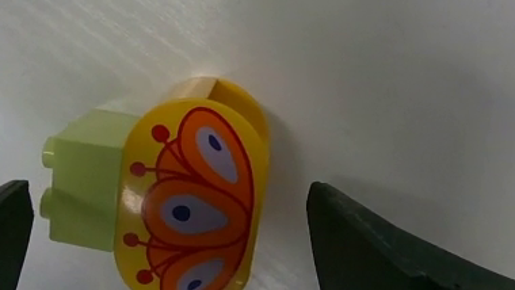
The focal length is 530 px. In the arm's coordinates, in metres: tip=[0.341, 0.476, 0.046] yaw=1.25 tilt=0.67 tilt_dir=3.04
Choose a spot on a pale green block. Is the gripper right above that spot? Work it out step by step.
Pale green block: at (84, 156)
Where the gripper would land: (167, 194)
Offset right in the image ≈ -0.021 m
Offset up in the image ≈ 0.012 m
Image right, in the arm's axes = (cos(yaw), sin(yaw)) = (cos(1.25), sin(1.25)) = (0.315, 0.949)
Image up, in the arm's axes = (-sin(yaw), cos(yaw)) = (-0.949, 0.315)
Move = offset right × image right + offset up × image up = -0.021 × (0.315, 0.949) + 0.012 × (-0.949, 0.315) = (-0.018, -0.016) m
Goal = tip + move = (0.341, 0.476) + (-0.018, -0.016) = (0.323, 0.460) m
Length of the move = √((-0.018)² + (-0.016)²) = 0.024 m
Lined up (within 0.02 m)? 0.024 ≥ 0.02, so no
